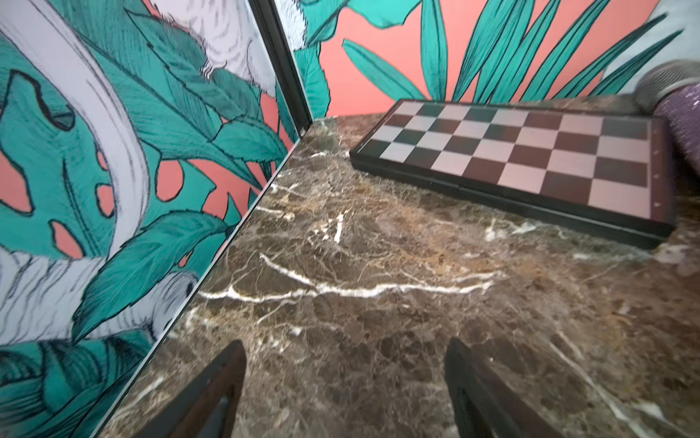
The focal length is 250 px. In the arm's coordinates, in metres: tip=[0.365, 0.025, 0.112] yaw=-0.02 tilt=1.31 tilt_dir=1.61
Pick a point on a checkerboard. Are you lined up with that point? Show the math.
Checkerboard: at (567, 168)
Going straight down, the gripper lands at: (376, 411)
Gap right in the image: about 0.192 m
Gap up in the image: about 0.151 m
Image right, in the arm's axes = (cos(yaw), sin(yaw)) = (cos(-0.02), sin(-0.02)) = (1.000, -0.020)
Image up, in the arm's axes = (-sin(yaw), cos(yaw)) = (0.020, 1.000)
Move = gap right * image right + gap up * image up = 0.192 * (1.000, -0.020) + 0.151 * (0.020, 1.000) = (0.195, 0.147) m
Target = tip + move = (0.365, 0.025) + (0.195, 0.147) = (0.560, 0.172) m
Length of the move = sqrt(0.195^2 + 0.147^2) = 0.244 m
Lined up (within 0.02 m)? 0.244 >= 0.02, so no
